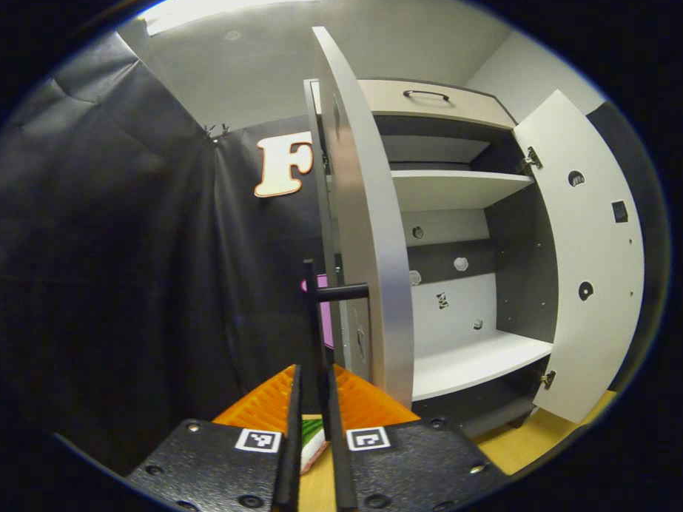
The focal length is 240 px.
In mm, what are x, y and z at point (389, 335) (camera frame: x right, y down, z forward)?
(23, 41, 102)

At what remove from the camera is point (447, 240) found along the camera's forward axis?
690 millimetres

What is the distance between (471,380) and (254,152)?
1.13 metres

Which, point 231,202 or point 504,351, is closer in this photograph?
point 504,351

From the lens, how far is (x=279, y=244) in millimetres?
833

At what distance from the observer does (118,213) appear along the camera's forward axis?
0.33m

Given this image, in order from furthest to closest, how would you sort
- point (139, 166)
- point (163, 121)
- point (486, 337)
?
point (486, 337)
point (163, 121)
point (139, 166)

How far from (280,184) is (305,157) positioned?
16.3cm

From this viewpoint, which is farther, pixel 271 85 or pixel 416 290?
pixel 271 85

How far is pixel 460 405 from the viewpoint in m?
0.52

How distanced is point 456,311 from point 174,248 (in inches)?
34.49

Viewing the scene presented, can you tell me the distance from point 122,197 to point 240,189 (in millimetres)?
541

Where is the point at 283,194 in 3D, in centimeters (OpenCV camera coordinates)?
(-21.2, -26.5, 84.1)

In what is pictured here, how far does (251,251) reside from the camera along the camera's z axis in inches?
32.37

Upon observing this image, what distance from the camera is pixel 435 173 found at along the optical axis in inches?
14.90

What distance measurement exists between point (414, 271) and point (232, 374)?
0.79 meters

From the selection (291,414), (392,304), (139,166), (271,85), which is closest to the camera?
(291,414)

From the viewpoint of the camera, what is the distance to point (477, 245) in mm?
684

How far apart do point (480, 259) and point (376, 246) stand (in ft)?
2.38

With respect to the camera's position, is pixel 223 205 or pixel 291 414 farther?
pixel 223 205

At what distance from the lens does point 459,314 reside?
66.6 cm

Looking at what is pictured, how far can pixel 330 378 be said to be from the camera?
0.359 ft

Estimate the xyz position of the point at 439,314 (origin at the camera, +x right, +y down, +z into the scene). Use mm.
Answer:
(305, 202, 667)
